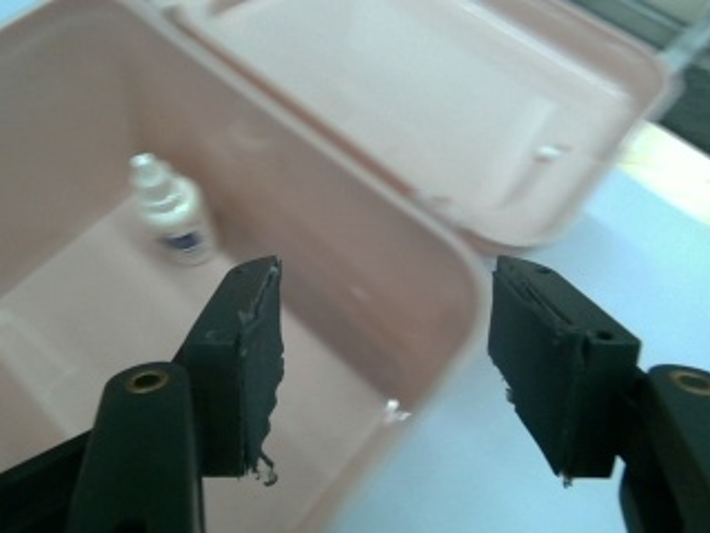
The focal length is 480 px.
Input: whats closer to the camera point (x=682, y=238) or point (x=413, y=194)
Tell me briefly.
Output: Closer: point (x=413, y=194)
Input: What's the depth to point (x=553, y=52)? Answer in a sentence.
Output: Point (x=553, y=52) sits about 254 millimetres away.
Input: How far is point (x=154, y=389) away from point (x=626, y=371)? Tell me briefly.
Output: Looks like 67 millimetres.
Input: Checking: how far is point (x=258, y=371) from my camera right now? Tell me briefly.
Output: Maybe 78 millimetres.
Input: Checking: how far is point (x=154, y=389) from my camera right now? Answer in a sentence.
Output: Its depth is about 65 millimetres.
